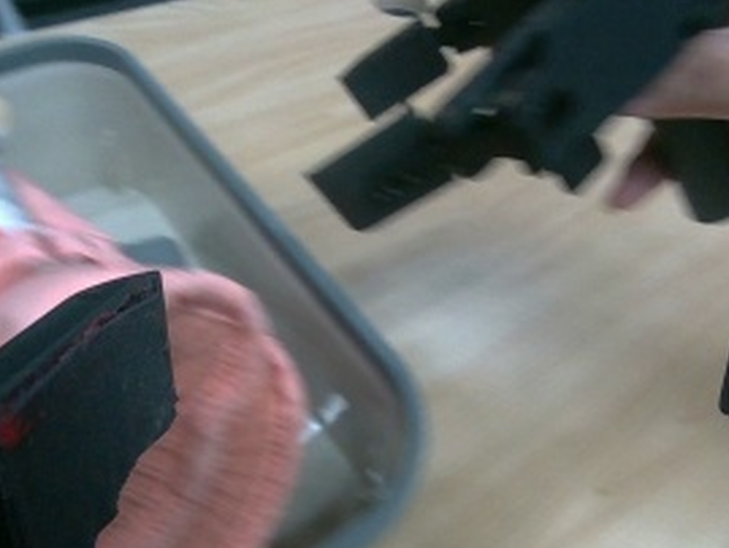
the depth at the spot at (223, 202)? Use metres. I'd say 0.235 m.
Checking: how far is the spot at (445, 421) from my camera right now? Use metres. Around 0.263 m.
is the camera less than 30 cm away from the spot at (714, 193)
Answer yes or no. yes
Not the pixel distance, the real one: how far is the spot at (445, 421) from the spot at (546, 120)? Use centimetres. It's about 16.0 cm.
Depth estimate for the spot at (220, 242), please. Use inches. 10.4 in, roughly.
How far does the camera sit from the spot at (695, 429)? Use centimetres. Roughly 26.6 cm from the viewpoint.
